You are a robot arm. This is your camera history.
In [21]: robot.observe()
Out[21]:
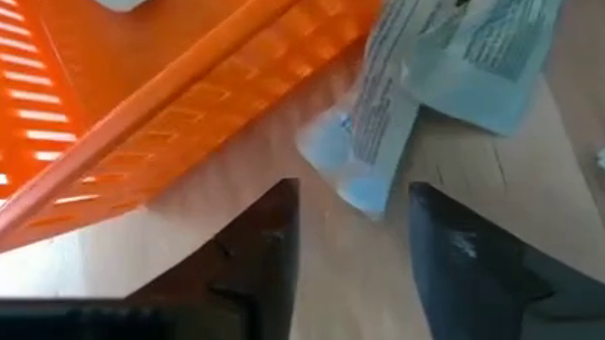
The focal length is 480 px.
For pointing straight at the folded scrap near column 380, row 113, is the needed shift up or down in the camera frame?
Up.
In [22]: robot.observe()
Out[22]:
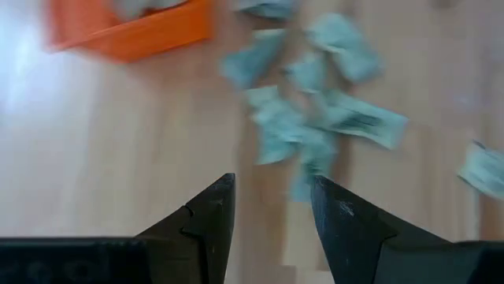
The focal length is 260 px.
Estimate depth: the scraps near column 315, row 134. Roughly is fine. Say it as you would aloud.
Eighteen centimetres.
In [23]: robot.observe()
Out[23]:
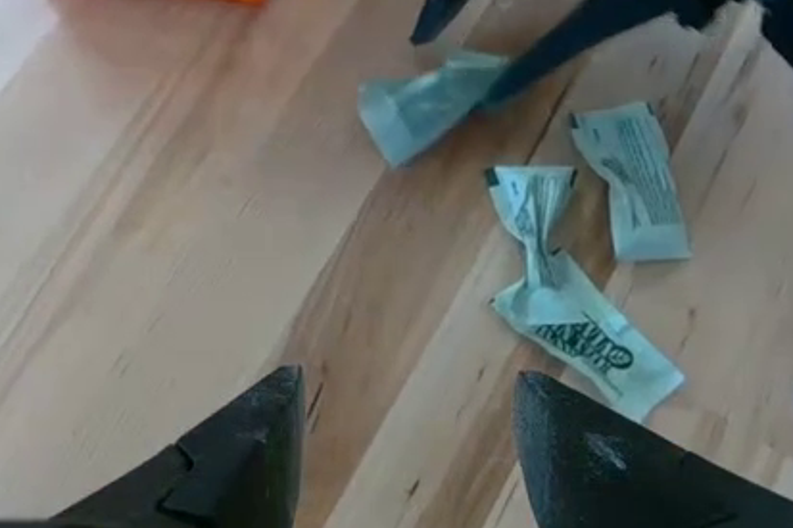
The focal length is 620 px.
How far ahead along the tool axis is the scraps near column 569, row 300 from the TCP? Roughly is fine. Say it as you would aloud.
Ten centimetres.
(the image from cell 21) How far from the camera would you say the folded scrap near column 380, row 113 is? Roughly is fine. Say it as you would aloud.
Eleven centimetres.
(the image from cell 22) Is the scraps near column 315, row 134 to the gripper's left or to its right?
Right.
